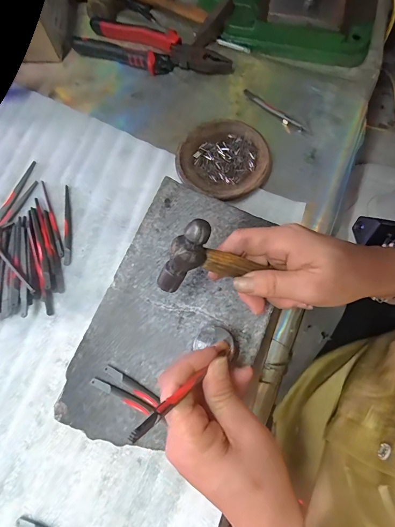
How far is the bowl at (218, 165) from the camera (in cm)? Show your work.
Edge pixels: (175, 160), (271, 160)
Actual size across the line of sight ≈ 12.1 cm
Size in the image = 271 - 175 = 96 px
Focal length ≈ 310 px
Depth = focal length * actual size / size in the image = 310 * 12.1 / 96 = 39.1 cm
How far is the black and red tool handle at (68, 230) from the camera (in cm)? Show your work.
Edge pixels: (68, 186), (67, 265)
Actual size across the line of sight ≈ 9.5 cm
Size in the image = sqrt((68 - 67)^2 + (265 - 186)^2) = 79 px
Depth = focal length * actual size / size in the image = 310 * 9.5 / 79 = 37.3 cm
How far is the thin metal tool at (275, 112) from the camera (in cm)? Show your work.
Edge pixels: (243, 93), (306, 133)
Actual size across the line of sight ≈ 10.1 cm
Size in the image = sqrt((306 - 243)^2 + (133 - 93)^2) = 75 px
Depth = focal length * actual size / size in the image = 310 * 10.1 / 75 = 41.7 cm
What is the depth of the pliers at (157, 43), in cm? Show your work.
Edge pixels: (73, 37), (232, 66)
Actual size across the line of sight ≈ 22.8 cm
Size in the image = sqrt((232 - 73)^2 + (66 - 37)^2) = 162 px
Depth = focal length * actual size / size in the image = 310 * 22.8 / 162 = 43.6 cm
